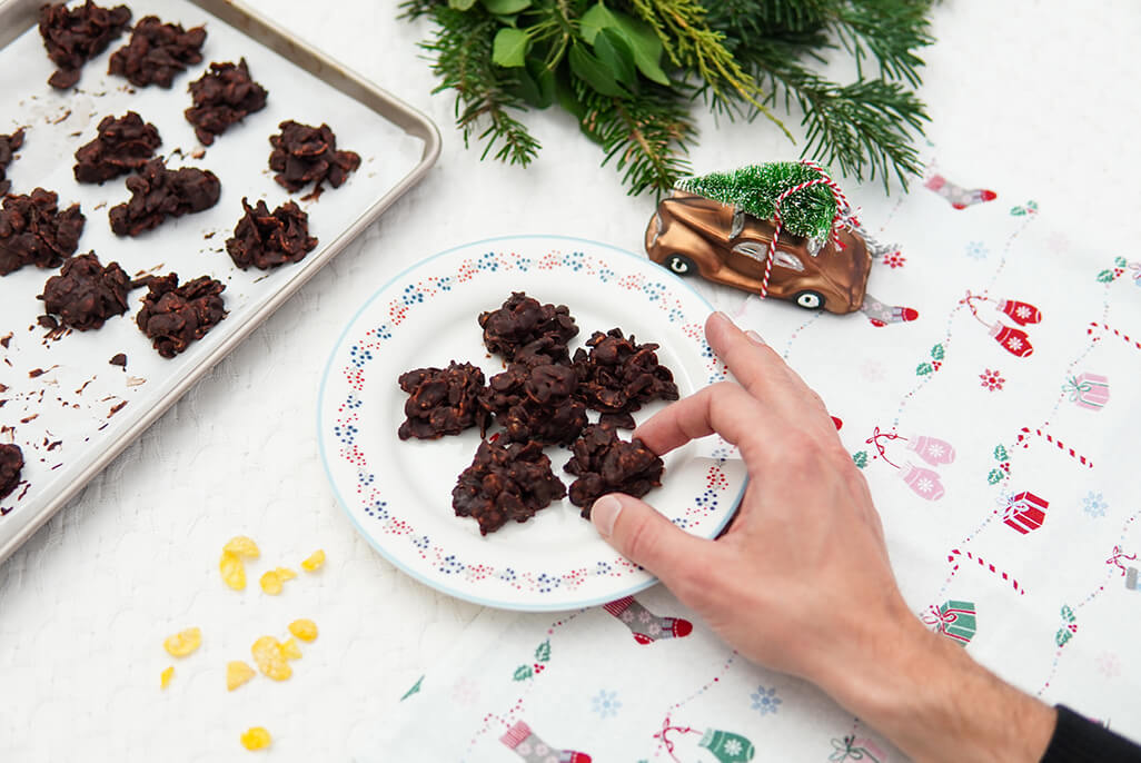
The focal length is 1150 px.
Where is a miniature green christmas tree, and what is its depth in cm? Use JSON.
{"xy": [766, 191], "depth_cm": 55.0}
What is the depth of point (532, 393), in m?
0.519
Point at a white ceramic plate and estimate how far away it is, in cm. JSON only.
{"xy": [432, 468], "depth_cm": 53.8}
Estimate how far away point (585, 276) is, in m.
0.579
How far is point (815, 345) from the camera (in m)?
0.588
